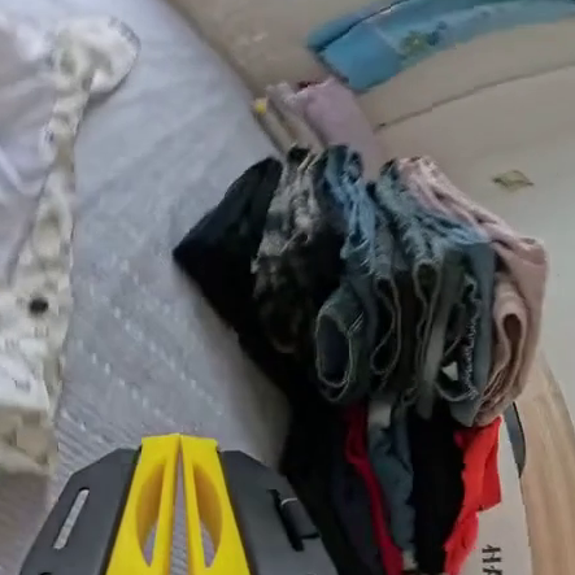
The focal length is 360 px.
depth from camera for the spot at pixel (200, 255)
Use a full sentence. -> Relative to the camera, the spot at pixel (200, 255) sits at a depth of 0.508 m.
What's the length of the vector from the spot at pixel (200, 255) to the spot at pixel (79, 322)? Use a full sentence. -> distance from the spot at pixel (200, 255) to the spot at pixel (79, 322) is roughly 0.220 m
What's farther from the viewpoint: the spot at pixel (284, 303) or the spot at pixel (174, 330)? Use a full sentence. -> Of the two, the spot at pixel (284, 303) and the spot at pixel (174, 330), the farther is the spot at pixel (284, 303).
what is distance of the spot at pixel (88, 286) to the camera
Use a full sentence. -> Measured from the camera, the spot at pixel (88, 286) is 0.348 m away.
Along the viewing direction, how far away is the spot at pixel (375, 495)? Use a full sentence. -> From the viewpoint of this photo, the spot at pixel (375, 495) is 0.436 m away.
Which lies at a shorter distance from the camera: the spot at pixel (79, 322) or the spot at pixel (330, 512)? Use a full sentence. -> Of the spot at pixel (330, 512) and the spot at pixel (79, 322), the one nearer the lens is the spot at pixel (79, 322).
